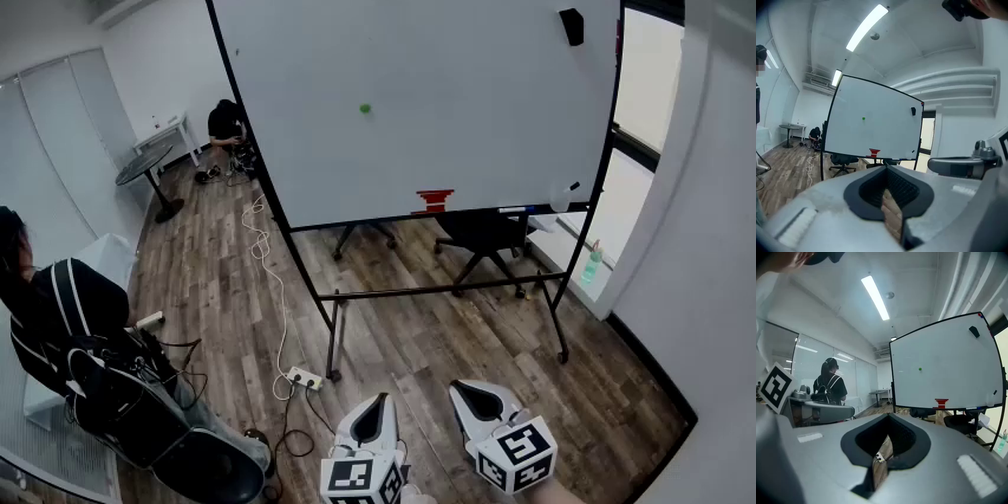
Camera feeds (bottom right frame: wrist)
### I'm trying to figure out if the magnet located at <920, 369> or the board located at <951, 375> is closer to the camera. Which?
The board sits closer.

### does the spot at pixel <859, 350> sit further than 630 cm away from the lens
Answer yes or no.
no

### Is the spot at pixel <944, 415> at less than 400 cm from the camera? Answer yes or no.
yes

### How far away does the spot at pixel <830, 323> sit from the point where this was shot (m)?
Estimated at 1.816 m.

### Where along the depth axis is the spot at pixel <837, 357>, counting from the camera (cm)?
Around 225.2 cm.

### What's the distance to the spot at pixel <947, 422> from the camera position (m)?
Estimated at 0.829 m.

